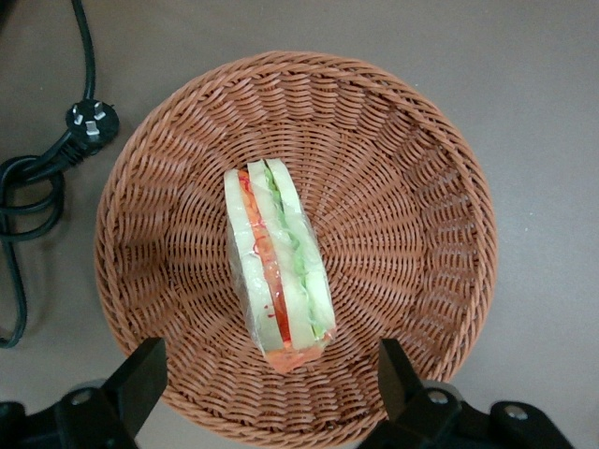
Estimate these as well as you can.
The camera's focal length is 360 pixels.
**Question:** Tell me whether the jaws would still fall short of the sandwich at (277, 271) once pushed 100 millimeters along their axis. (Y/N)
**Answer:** N

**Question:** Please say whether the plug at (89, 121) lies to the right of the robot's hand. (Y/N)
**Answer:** N

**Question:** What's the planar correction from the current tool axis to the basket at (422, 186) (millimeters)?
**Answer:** Shift 110 millimeters to the right and 65 millimeters up.

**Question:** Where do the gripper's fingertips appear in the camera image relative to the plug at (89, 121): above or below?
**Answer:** In the camera image, the gripper's fingertips are below the plug at (89, 121).

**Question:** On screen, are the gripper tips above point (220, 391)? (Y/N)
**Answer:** Y.

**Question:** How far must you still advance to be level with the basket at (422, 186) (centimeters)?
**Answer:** Approximately 13.9 centimeters.

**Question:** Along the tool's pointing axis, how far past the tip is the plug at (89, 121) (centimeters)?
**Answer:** 13.4 centimeters.

